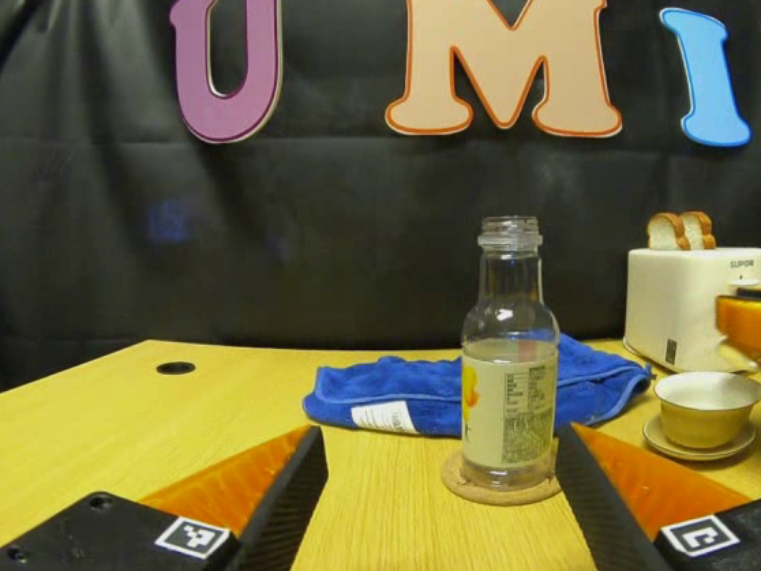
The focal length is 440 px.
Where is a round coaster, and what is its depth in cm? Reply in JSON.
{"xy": [499, 498], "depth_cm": 24.4}
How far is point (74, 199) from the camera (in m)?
0.55
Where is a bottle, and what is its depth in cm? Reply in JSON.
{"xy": [512, 323], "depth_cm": 25.8}
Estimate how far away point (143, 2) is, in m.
0.55
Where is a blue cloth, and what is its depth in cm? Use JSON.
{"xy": [602, 378], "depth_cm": 39.1}
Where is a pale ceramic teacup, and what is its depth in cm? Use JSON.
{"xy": [711, 398], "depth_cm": 28.3}
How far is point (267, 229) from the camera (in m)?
0.62
